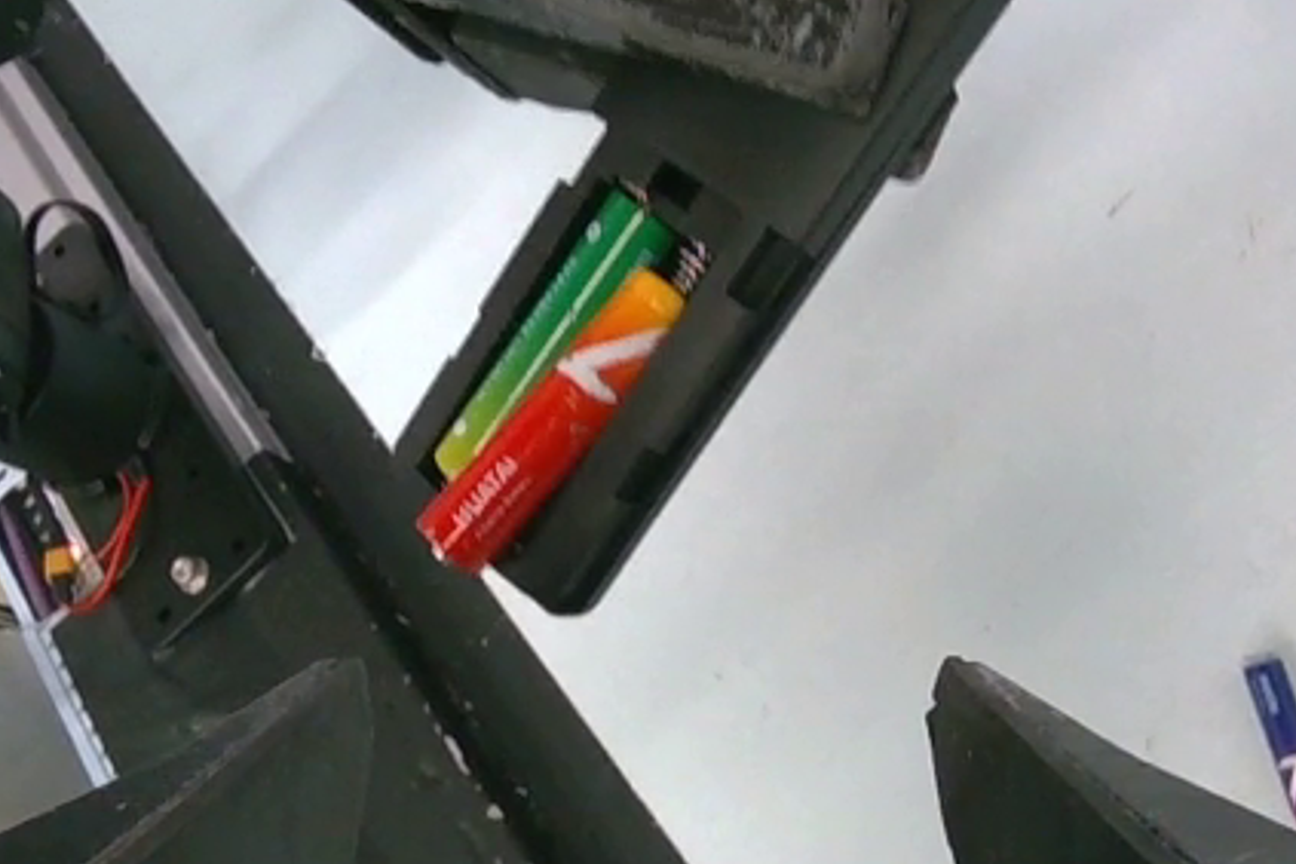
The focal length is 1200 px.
Taking its longest dimension, the red battery at (491,504) measures about 4.4 cm.
Between the blue-purple battery at (1273,697) and the red battery at (491,504), the one that comes first in depth is the red battery.
The range from the camera to the green battery at (626,237) is 15.1 cm.
